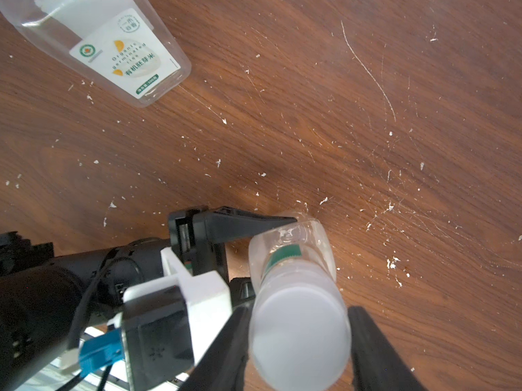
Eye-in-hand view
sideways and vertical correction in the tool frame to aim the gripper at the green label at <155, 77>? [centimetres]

It's 14.8 cm left and 7.7 cm up.

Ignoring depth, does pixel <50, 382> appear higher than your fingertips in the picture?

No.

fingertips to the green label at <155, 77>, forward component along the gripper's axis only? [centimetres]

About 21.0 cm, forward only.

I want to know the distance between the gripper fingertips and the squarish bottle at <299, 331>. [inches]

Looks like 0.6 in.

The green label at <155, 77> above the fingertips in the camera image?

Yes.

